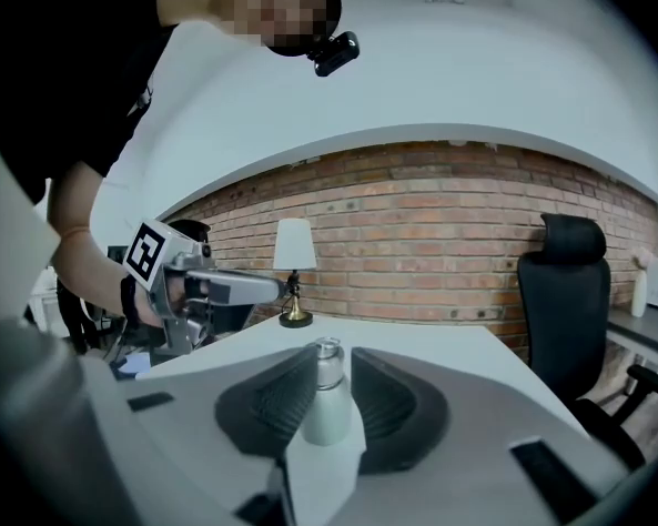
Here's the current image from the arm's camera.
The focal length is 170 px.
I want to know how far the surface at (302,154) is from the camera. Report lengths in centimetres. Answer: About 63.5 centimeters.
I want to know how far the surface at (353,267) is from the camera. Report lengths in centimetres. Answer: About 65.0 centimeters.
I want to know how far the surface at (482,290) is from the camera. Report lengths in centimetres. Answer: About 46.7 centimeters.
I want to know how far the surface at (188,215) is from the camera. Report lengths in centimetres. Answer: About 115.9 centimeters.
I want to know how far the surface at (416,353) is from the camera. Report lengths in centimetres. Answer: About 38.0 centimeters.
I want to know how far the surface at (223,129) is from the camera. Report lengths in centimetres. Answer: About 75.6 centimeters.
